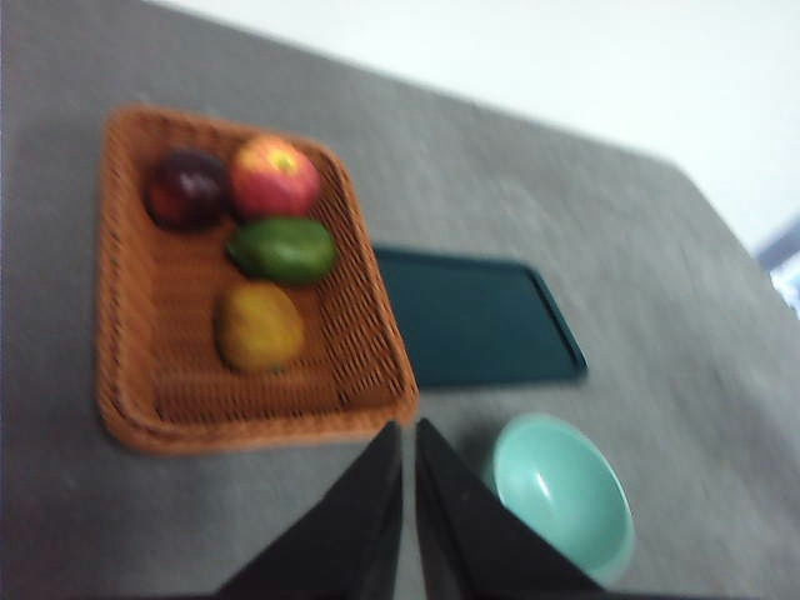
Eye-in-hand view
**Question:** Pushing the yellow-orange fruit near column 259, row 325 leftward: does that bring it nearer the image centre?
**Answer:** No.

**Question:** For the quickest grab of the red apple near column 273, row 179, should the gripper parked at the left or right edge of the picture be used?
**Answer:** Left.

